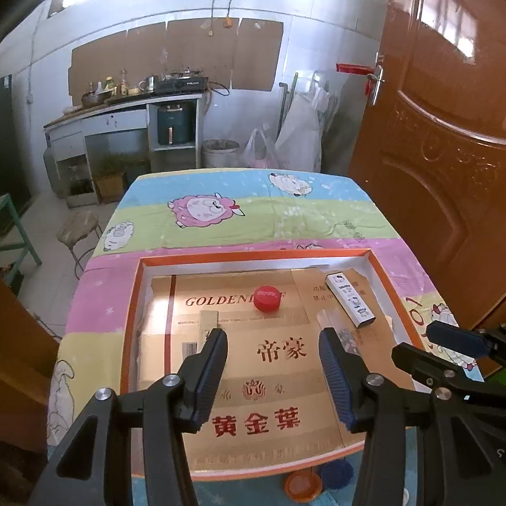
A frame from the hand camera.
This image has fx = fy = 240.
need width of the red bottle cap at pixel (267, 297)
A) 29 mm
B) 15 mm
A
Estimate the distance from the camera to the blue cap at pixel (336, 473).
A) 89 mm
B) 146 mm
B
